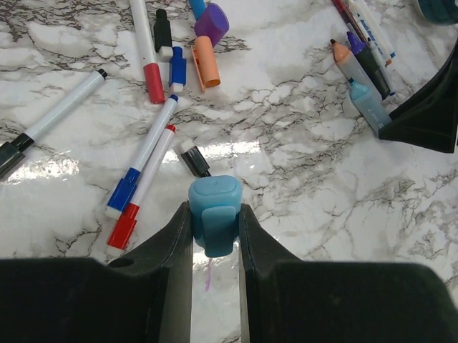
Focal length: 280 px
<question>How far should the jaws open to grab the blue cap at column 126, row 187?</question>
<answer>approximately 1.3 centimeters</answer>
<question>Please estimate the real-world length of the blue cap at column 126, row 187, taking its longest visible dimension.</question>
<answer>approximately 3.3 centimeters</answer>
<question>Depth reading at the white marker at column 119, row 236?</question>
<answer>approximately 20.5 centimeters</answer>
<question>What distance separates the purple cap at column 212, row 24 from the camera?</question>
<answer>approximately 23.5 centimeters</answer>
<question>I want to know how far the orange cap at column 202, row 50 is from the camera.</question>
<answer>approximately 23.7 centimeters</answer>
